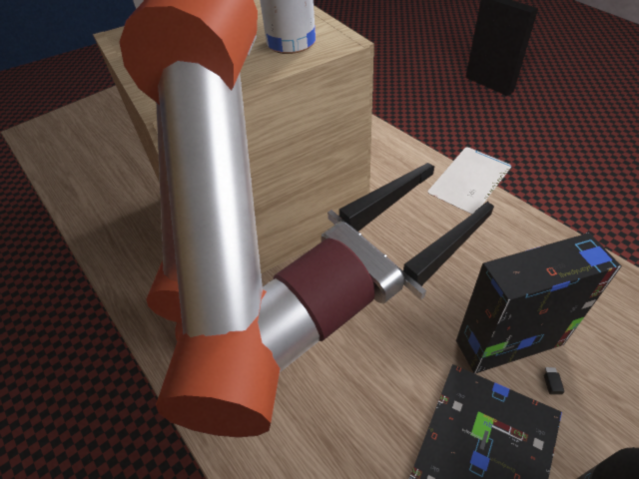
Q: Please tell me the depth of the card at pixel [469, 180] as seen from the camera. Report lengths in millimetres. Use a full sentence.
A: The distance between the lens and the card at pixel [469, 180] is 472 millimeters.
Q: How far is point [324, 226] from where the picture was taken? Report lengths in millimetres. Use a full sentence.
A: The camera sees point [324, 226] at a depth of 865 millimeters.
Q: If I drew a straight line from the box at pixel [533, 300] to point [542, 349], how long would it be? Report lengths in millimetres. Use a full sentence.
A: The straight-line distance between the box at pixel [533, 300] and point [542, 349] is 194 millimeters.
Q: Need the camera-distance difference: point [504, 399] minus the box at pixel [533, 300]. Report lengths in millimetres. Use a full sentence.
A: Relative to the box at pixel [533, 300], point [504, 399] is further back by 98 millimeters.
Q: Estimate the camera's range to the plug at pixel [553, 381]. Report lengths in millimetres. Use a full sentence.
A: Relative to the camera, the plug at pixel [553, 381] sits at a depth of 669 millimeters.
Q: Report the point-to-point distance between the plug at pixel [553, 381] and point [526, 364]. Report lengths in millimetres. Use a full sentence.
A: The plug at pixel [553, 381] and point [526, 364] are 45 millimeters apart.
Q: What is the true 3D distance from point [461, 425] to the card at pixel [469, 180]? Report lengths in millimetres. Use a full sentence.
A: A straight line from point [461, 425] to the card at pixel [469, 180] would be 373 millimeters long.
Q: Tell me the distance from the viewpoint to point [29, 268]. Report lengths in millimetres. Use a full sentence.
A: The camera sees point [29, 268] at a depth of 1754 millimeters.
